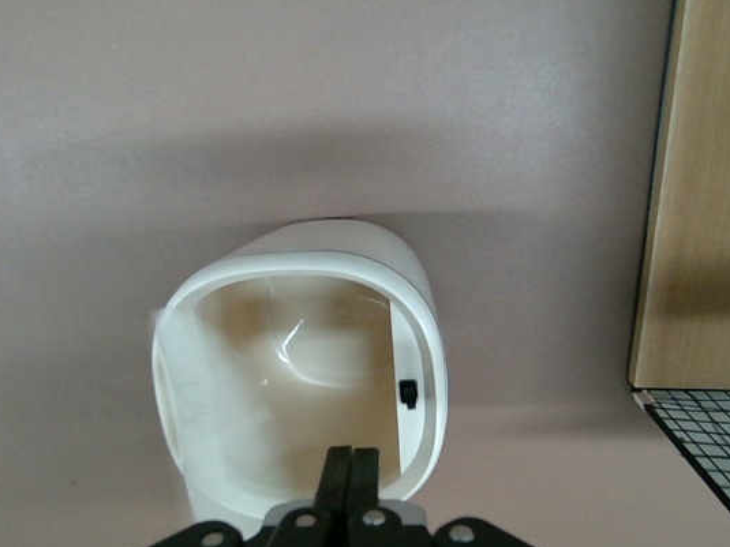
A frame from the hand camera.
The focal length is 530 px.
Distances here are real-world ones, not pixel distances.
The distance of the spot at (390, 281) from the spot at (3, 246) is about 30.8 cm.
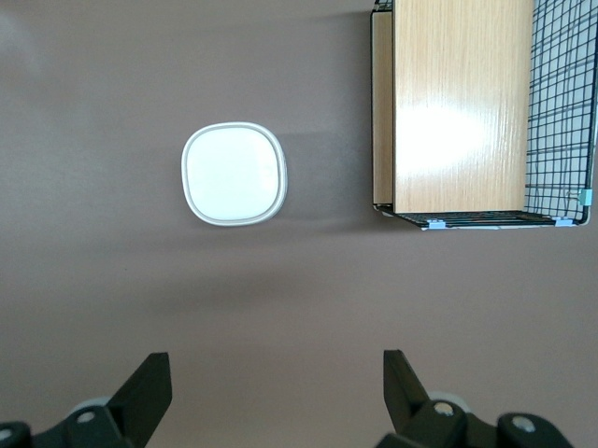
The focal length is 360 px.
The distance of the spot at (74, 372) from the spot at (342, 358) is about 48.0 cm.
